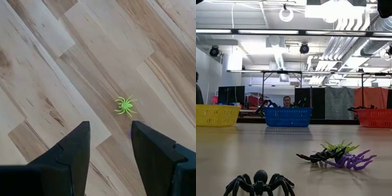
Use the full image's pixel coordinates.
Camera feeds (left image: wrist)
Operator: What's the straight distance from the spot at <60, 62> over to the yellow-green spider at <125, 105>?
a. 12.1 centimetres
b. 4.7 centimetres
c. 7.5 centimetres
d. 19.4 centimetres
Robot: a.
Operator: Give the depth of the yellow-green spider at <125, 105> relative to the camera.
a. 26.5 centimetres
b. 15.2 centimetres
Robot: a.
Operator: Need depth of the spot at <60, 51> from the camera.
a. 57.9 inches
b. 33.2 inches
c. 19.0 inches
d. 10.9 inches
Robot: d.
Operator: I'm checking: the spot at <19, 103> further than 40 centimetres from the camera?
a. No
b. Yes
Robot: a.
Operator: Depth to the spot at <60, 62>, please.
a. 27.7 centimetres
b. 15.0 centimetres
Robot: a.
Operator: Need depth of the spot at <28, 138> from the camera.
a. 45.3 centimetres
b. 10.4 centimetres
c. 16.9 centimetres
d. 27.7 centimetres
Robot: d.
